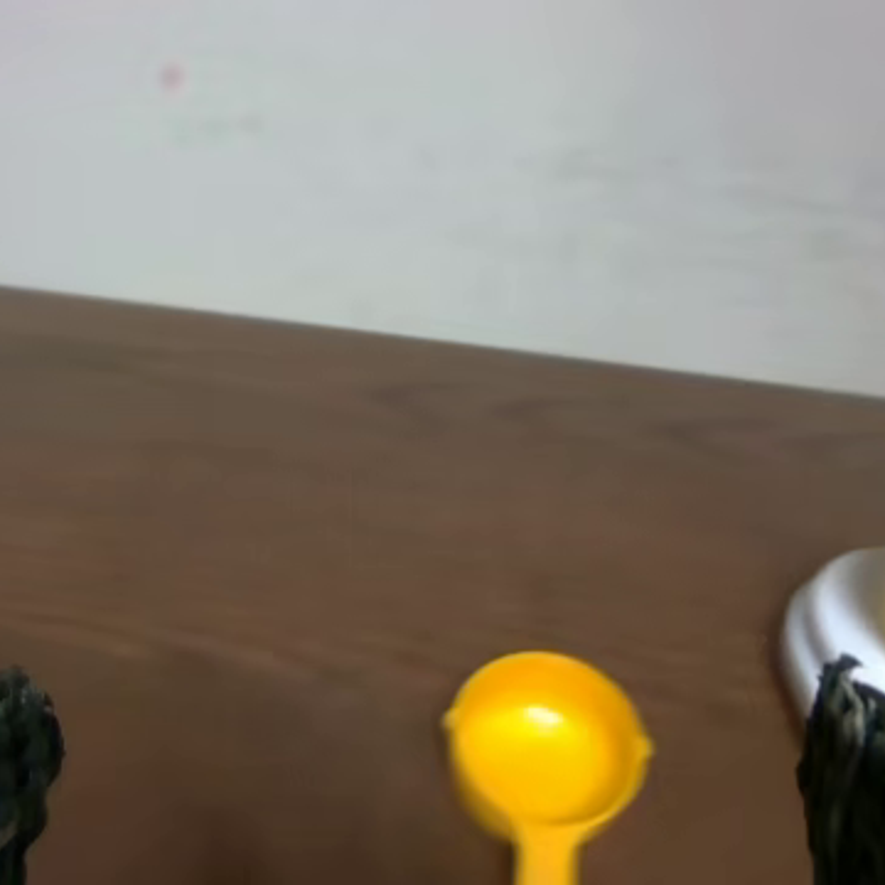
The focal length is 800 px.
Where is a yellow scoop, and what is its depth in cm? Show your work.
Pixel: (546, 736)
Edge pixels: (473, 810), (629, 707)
Size in the image = √((629 - 473)² + (810 - 707)²) = 187 px
Physical size ≈ 6.6 cm
Distance = focal length × physical size / size in the image = 800 × 6.6 / 187 = 28.2 cm
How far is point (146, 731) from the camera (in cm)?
28.7
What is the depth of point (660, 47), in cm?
51.4
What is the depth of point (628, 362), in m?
0.625
